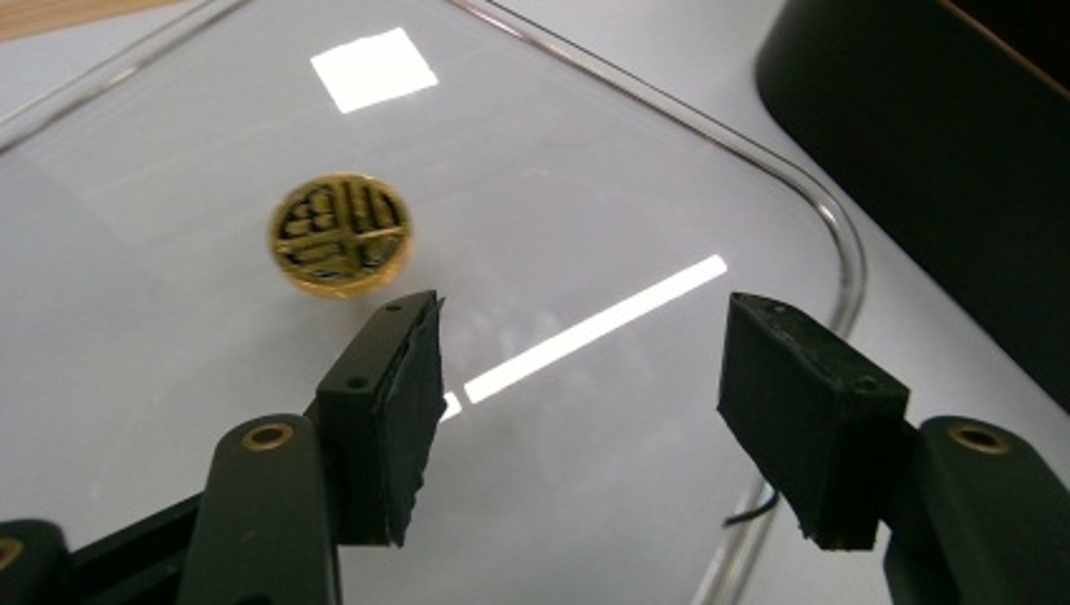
Give me the depth of the lid. (Unit: metres) No need to be exact.
0.19
Find the true width of the round gold knob. (Unit: metres) No need to be exact.
0.03
